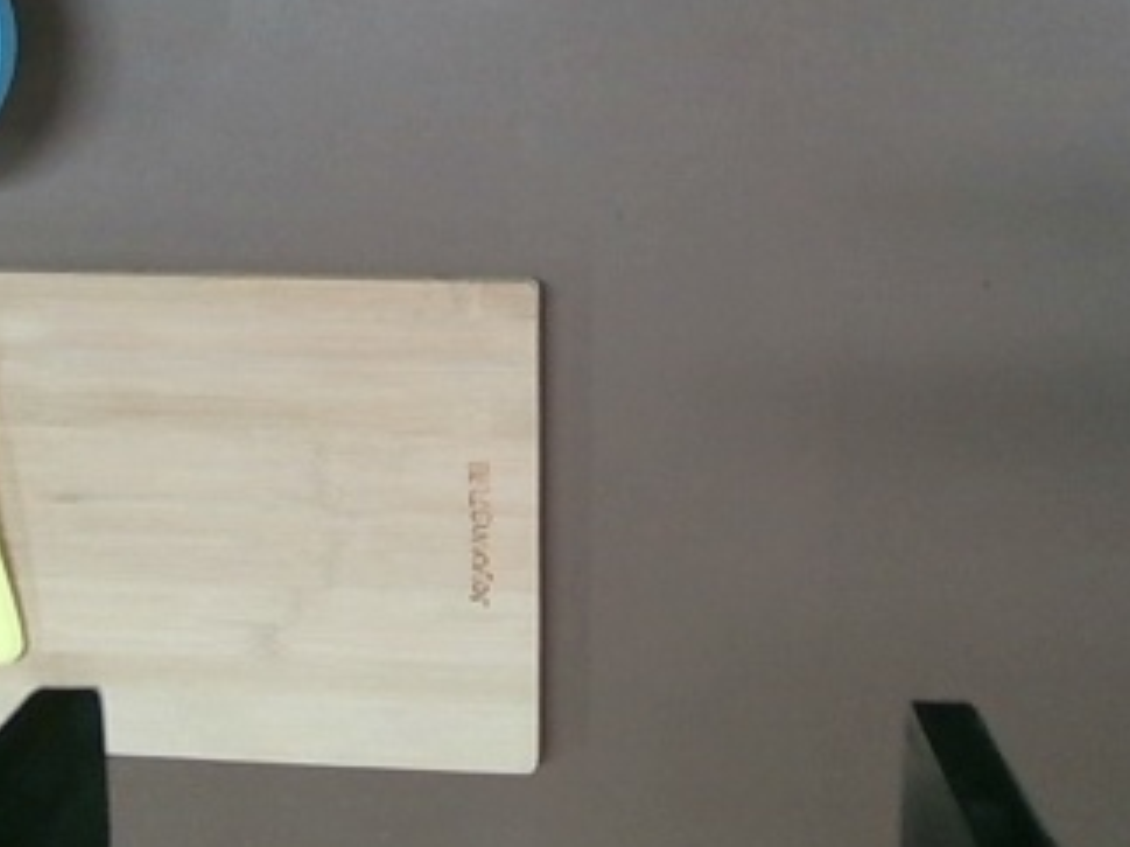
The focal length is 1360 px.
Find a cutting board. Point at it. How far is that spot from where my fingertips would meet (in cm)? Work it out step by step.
Where the fingertips would meet: at (506, 776), depth ~ 16.4 cm
Cutting board: at (267, 484), depth ~ 63.3 cm
Ahead = object depth - fingertip depth = 63.3 - 16.4 = 46.9 cm
Right of the fingertips ~ -14.1 cm
Down from the fingertips ~ 4.1 cm
Distance = sqrt(ahead**2 + right**2 + down**2) = sqrt(46.9**2 + (-14.1)**2 + 4.1**2) = 49.1 cm
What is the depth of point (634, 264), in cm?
61.8
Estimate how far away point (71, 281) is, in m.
0.625
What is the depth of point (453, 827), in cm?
66.9
